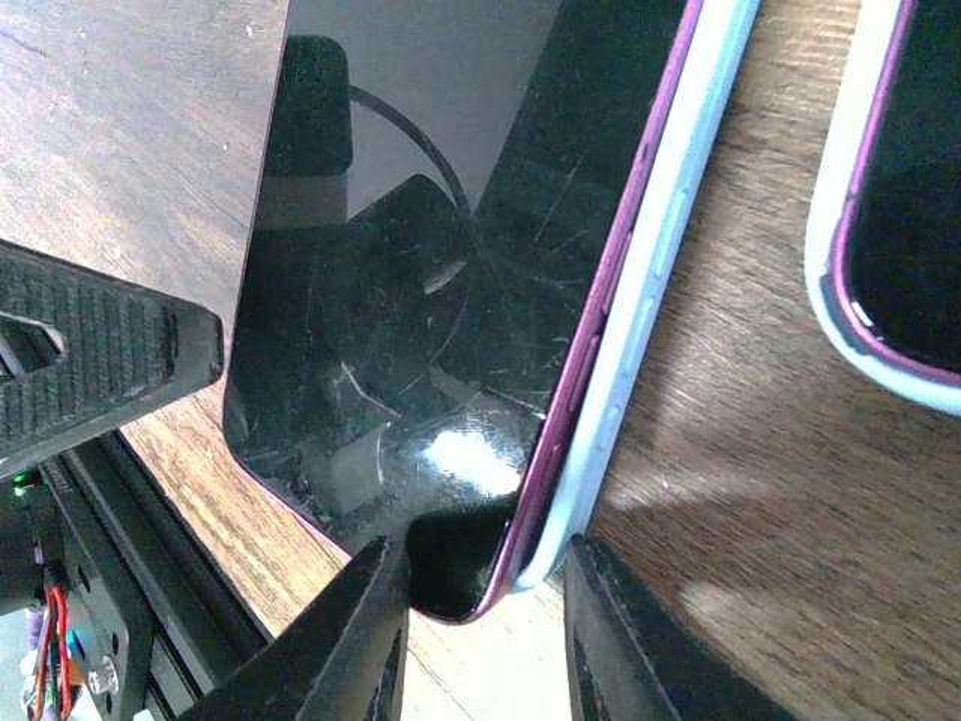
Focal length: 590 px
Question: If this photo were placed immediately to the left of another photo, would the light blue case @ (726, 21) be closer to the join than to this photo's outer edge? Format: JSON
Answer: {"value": "yes"}

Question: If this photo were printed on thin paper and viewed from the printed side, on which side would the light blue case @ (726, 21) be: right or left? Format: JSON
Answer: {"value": "right"}

